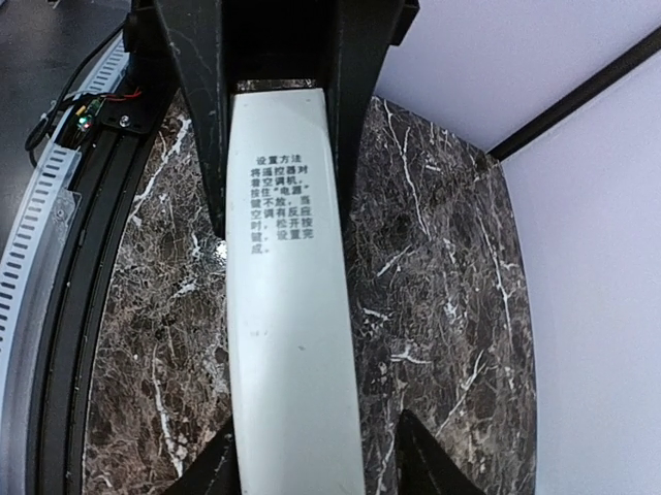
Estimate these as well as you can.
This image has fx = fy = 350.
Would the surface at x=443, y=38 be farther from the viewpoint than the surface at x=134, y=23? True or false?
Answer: True.
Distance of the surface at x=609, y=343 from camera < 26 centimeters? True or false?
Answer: False.
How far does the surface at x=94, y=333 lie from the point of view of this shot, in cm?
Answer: 29.0
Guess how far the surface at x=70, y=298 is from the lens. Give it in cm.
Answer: 28.9
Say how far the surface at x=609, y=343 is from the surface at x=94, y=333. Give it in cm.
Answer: 76.1
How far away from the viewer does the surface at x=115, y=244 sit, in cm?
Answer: 32.9
